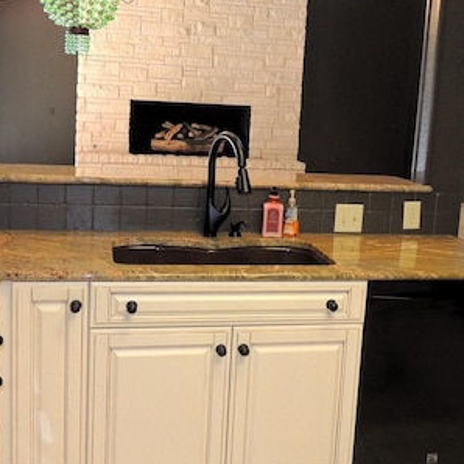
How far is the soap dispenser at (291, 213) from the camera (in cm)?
272.5
